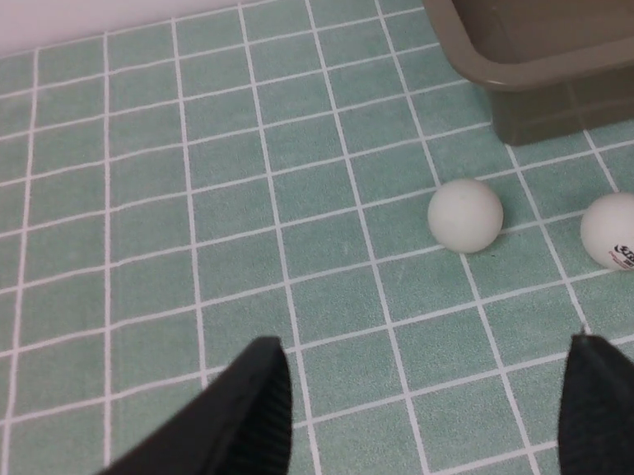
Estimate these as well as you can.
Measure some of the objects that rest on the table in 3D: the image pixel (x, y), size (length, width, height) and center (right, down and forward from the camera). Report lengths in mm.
1. white ball: [466, 216], [39, 28, 38], [79, -8, 389] mm

